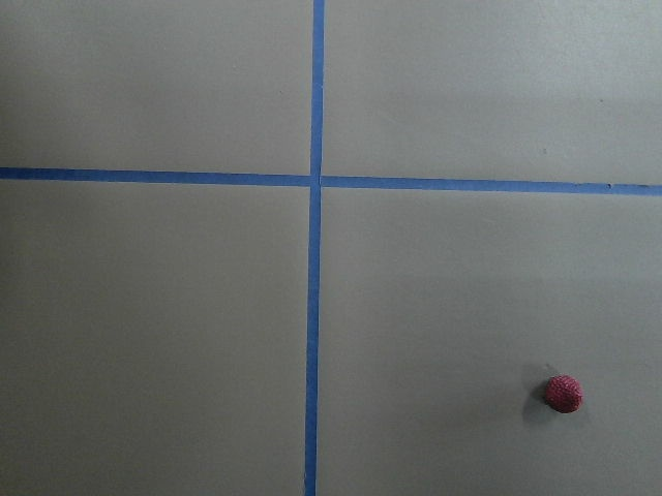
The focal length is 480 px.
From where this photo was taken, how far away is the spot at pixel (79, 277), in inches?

Looks like 15.9 inches.

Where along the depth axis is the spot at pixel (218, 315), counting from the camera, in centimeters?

The depth is 40.9 centimeters.

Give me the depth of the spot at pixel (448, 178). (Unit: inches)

It's 16.7 inches away.

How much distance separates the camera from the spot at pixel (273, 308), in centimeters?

Approximately 41.1 centimeters.

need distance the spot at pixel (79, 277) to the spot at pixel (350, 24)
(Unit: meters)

It's about 0.321 meters.

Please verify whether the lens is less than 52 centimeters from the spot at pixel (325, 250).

Yes.

